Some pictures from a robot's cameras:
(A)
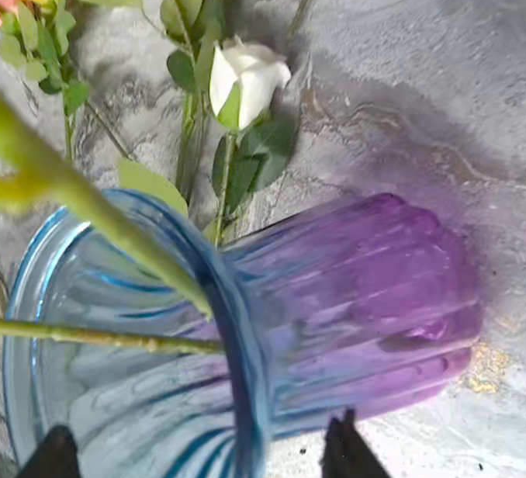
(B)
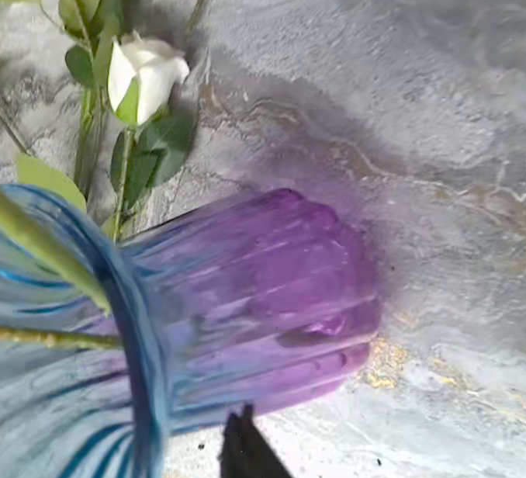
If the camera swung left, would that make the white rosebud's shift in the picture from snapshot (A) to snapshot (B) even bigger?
No
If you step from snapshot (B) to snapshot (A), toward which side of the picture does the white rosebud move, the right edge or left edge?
Right edge
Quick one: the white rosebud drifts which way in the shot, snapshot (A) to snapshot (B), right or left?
Left
